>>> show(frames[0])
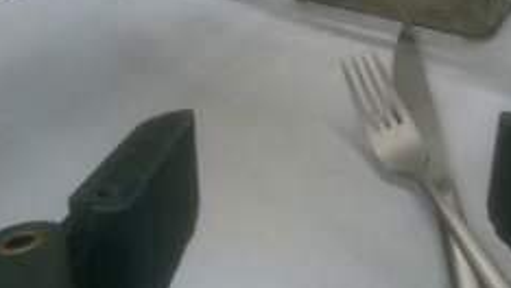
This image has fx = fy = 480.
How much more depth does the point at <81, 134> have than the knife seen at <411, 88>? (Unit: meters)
about 0.073 meters
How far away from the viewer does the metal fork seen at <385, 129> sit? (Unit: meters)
about 0.232 meters
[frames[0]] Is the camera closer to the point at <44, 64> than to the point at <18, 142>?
no
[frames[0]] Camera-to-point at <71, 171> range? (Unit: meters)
about 0.290 meters
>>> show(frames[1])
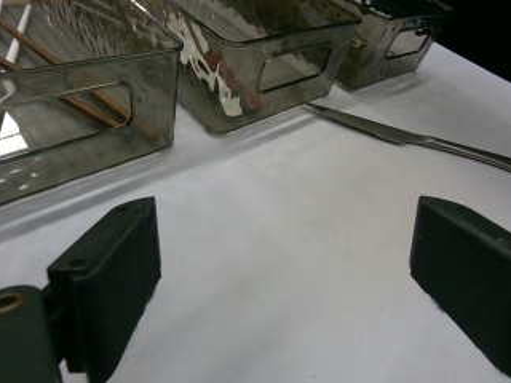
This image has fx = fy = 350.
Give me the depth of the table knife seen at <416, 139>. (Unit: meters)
about 0.320 meters
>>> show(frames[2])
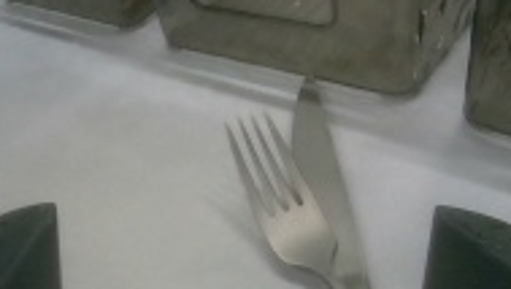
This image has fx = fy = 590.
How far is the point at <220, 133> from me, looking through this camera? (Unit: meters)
about 0.278 meters
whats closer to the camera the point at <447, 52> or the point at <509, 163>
the point at <509, 163>
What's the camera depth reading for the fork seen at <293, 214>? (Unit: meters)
about 0.224 meters
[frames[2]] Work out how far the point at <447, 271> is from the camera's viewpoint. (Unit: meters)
about 0.094 meters
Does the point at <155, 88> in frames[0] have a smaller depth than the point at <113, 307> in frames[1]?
no
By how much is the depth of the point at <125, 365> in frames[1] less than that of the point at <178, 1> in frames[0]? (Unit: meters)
0.246 meters
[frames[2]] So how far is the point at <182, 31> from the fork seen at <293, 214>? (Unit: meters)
about 0.146 meters
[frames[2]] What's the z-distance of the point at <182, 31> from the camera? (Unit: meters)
about 0.326 meters
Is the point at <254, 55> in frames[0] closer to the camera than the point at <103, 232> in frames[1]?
no
